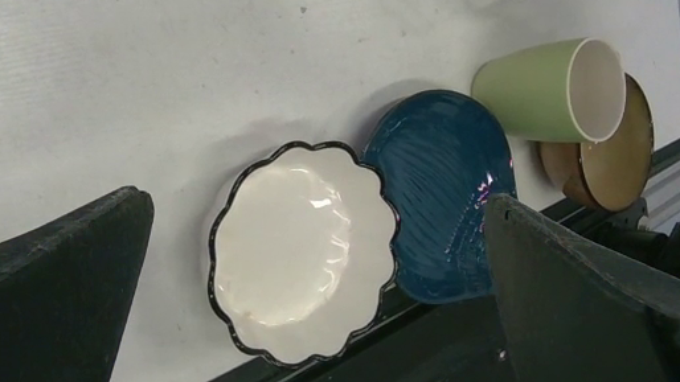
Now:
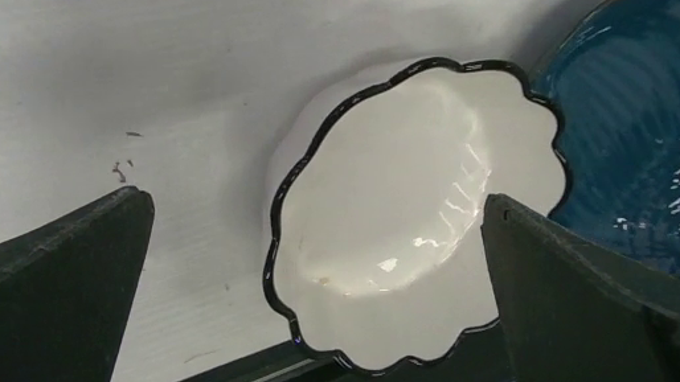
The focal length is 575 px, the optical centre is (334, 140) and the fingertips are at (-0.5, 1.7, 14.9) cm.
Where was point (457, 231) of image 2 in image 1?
[335, 274]
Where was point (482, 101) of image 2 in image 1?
[333, 176]
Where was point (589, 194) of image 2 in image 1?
[422, 236]
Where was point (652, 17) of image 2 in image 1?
[428, 114]
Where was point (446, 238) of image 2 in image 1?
[328, 280]
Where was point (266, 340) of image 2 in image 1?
[210, 372]
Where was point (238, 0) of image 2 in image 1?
[173, 125]
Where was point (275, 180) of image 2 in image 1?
[207, 231]
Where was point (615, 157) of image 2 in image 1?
[431, 207]
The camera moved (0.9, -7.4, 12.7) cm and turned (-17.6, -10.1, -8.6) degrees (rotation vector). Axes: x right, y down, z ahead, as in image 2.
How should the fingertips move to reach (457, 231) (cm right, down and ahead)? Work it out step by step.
Same point in image 1: (335, 274)
Lens distortion: small
With the camera's turn undone = (335, 274) rotated by (17.6, 10.1, 8.6) degrees = (430, 102)
Disparity in y = 102 − 231 = -129 px
Pixels from centre = 102 − 140 = -38 px
Depth = (focal length × move down − pixels from centre × move ahead) / disparity = (575 × (-7.4) − (-38) × 12.7) / (-129) = (-4255 − (-482.6)) / (-129) = -3772.4 / (-129) = 29.2 cm
Right of the camera = (x − centre x) × depth / focal length = (457 − 334) × 29.2 / 575 = 6.2 cm
Down from the camera = (y − centre y) × depth / focal length = (231 − 140) × 29.2 / 575 = 4.6 cm
Offset = (right, down, depth) − fingertips = (6.2, 4.6, 29.2) − (-0.5, 1.7, 14.9) = (6.7, 2.9, 14.3) cm
Between the fingers? no
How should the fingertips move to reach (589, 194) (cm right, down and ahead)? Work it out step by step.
Same point in image 1: (422, 236)
Lens distortion: small
With the camera's turn undone = (422, 236) rotated by (17.6, 10.1, 8.6) degrees = (526, 79)
Disparity in y = 79 − 194 = -115 px
Pixels from centre = 79 − 140 = -61 px
Depth = (focal length × move down − pixels from centre × move ahead) / disparity = (575 × (-7.4) − (-61) × 12.7) / (-115) = (-4255 − (-774.7)) / (-115) = -3480.3 / (-115) = 30.3 cm
Right of the camera ≈ 13.6 cm
Down from the camera ≈ 2.9 cm
Offset = (right, down, depth) − fingertips = (13.6, 2.9, 30.3) − (-0.5, 1.7, 14.9) = (14.1, 1.2, 15.4) cm
Between the fingers? no
